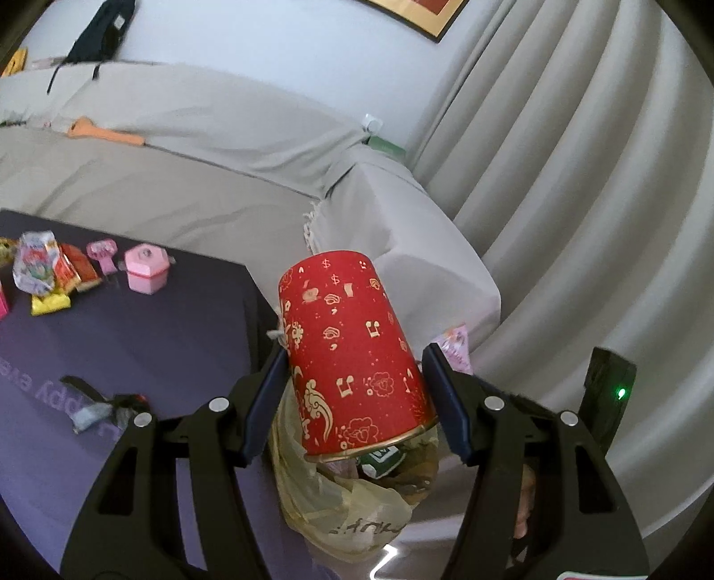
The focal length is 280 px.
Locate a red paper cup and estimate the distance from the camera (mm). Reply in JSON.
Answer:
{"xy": [357, 353], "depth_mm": 100}

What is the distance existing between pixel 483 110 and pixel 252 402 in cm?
88.9

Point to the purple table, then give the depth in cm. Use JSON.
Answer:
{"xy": [179, 330], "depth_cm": 27.2}

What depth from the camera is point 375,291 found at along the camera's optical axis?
0.12 m

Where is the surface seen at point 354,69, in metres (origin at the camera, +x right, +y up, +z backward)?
(0.004, 0.858, -0.845)

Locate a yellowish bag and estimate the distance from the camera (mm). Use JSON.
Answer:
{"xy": [339, 504], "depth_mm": 212}

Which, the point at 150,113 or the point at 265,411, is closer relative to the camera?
the point at 265,411

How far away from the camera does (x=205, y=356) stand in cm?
26.8

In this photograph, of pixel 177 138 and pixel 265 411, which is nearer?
pixel 265 411

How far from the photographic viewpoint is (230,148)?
74.3cm

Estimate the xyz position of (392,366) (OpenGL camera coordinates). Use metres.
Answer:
(0.014, -0.031, -0.100)

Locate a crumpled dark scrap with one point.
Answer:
(101, 404)

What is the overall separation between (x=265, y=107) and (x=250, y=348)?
779 mm

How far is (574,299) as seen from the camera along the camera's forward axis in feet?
1.16

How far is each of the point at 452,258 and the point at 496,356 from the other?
0.690 ft

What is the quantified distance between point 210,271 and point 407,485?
1.306 feet

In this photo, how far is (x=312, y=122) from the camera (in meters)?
0.78

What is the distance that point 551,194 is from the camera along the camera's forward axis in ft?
1.36

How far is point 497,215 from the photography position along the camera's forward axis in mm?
557

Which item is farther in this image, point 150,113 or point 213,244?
point 150,113

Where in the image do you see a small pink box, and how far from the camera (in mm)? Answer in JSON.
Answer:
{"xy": [147, 268], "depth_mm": 269}

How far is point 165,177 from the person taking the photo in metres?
0.53
